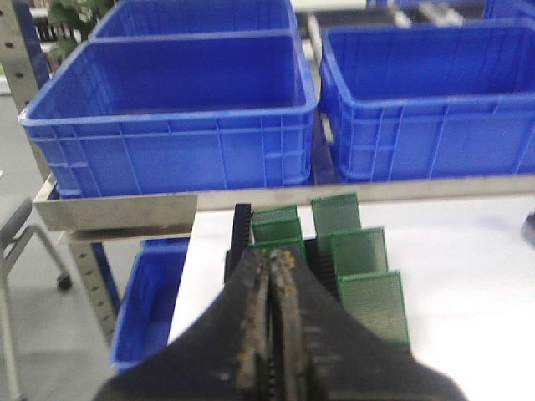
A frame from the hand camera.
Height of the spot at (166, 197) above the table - 3cm
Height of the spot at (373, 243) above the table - 9cm
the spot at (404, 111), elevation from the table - 16cm
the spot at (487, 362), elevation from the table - 0cm
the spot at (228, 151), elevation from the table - 11cm
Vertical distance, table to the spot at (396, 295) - 8cm
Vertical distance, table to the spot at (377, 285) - 9cm
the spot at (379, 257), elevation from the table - 7cm
